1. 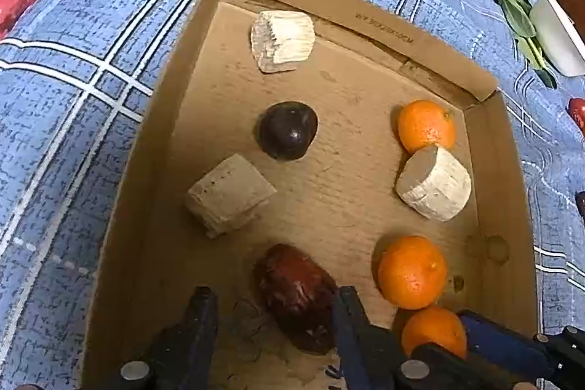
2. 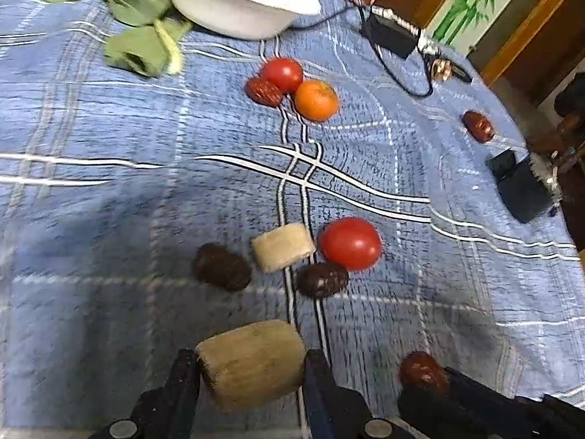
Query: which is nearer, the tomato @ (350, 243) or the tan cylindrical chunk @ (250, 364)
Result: The tan cylindrical chunk.
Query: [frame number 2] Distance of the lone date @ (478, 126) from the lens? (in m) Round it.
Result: 0.33 metres.
